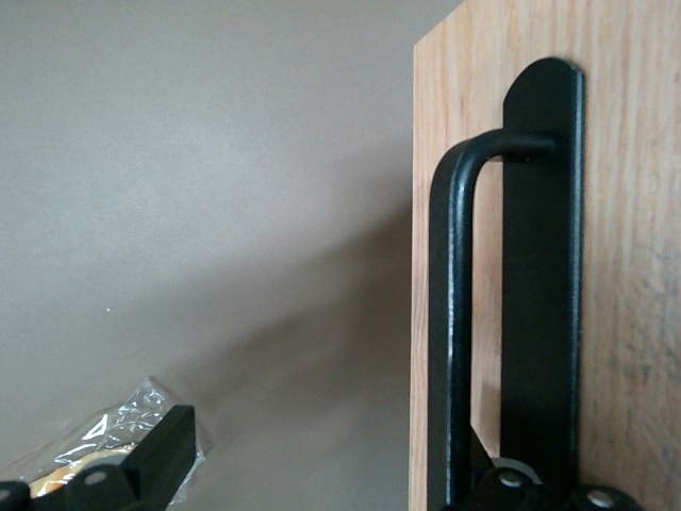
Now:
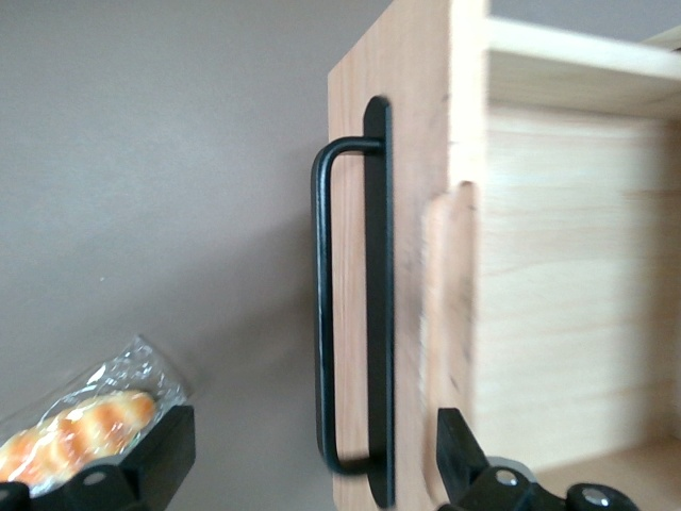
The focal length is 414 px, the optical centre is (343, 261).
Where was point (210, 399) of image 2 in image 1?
[233, 455]
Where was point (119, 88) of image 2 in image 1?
[133, 80]
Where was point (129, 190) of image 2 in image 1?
[142, 202]
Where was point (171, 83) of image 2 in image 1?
[196, 73]
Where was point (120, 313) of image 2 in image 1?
[129, 351]
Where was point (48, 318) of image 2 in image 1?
[43, 357]
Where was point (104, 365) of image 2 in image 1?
[107, 416]
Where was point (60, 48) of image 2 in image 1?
[63, 31]
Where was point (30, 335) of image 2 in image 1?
[21, 378]
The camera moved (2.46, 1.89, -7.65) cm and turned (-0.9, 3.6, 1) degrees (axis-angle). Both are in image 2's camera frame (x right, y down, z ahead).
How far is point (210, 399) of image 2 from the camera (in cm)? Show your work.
In image 1: (233, 455)
Lens distortion: small
With the camera's turn undone = (233, 455) rotated by (0.9, -3.6, -1) degrees = (209, 453)
Parallax in y = 453 - 399 = 54 px
Pixels from centre = 453 - 261 = 192 px
Depth = (focal length * move down - pixels from centre * move ahead) / parallax = (414 * 1.89 - 192 * (-7.65)) / 54 = (782.46 - (-1468.8)) / 54 = 2251.26 / 54 = 41.7 cm
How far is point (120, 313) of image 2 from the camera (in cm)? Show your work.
In image 1: (129, 351)
Lens distortion: small
With the camera's turn undone = (129, 351) rotated by (0.9, -3.6, -1) degrees = (97, 351)
Parallax in y = 351 - 313 = 38 px
Pixels from centre = 351 - 261 = 90 px
Depth = (focal length * move down - pixels from centre * move ahead) / parallax = (414 * 1.89 - 90 * (-7.65)) / 38 = (782.46 - (-688.5)) / 38 = 1470.96 / 38 = 38.7 cm
